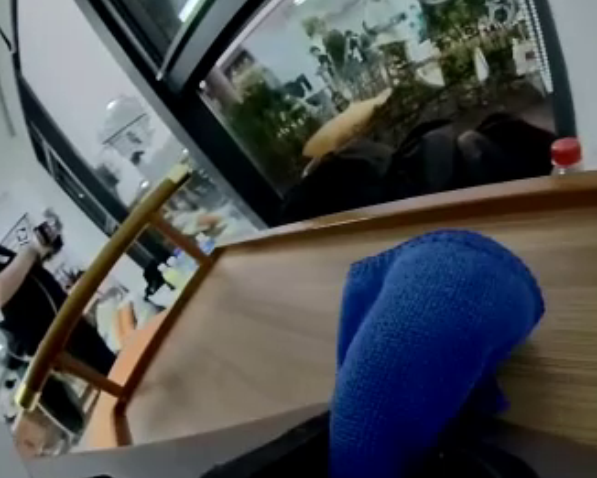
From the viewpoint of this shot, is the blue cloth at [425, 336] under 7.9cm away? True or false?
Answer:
true
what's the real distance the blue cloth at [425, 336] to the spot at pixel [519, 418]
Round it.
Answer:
about 6cm
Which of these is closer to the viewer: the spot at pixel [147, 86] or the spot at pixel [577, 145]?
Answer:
the spot at pixel [577, 145]
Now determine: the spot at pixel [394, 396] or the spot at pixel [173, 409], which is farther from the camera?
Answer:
the spot at pixel [173, 409]
